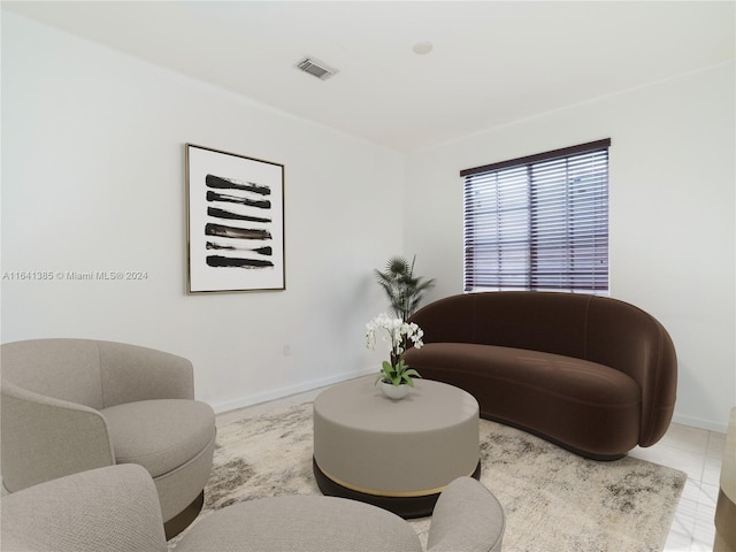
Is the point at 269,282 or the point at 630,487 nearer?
the point at 630,487

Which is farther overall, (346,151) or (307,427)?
(346,151)

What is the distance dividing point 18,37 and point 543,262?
461cm

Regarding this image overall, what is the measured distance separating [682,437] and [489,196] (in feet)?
9.24

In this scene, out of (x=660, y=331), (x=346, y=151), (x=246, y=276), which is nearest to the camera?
(x=660, y=331)

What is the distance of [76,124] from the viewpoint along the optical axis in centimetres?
275

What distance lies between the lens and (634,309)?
2914 mm

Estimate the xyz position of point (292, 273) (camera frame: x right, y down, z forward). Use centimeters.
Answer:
(-79, -3, 406)

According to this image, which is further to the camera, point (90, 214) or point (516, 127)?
point (516, 127)

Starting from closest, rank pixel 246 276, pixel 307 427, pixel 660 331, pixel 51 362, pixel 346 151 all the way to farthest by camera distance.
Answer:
1. pixel 51 362
2. pixel 660 331
3. pixel 307 427
4. pixel 246 276
5. pixel 346 151

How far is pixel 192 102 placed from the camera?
333 centimetres

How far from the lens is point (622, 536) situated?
174cm

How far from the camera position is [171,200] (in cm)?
323

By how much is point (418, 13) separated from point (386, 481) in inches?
108

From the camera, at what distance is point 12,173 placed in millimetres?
2494

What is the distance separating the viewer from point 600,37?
2734 millimetres

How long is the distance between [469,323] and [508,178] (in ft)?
5.52

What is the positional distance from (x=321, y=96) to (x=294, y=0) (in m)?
1.26

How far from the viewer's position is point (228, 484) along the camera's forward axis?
2168 millimetres

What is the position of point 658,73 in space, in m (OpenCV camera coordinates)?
(2.39, -1.67, 3.21)

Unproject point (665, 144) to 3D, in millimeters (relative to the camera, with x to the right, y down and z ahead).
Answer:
(2517, -1115, 3293)

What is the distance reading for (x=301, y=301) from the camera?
414 cm

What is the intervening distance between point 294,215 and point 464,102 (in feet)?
6.62
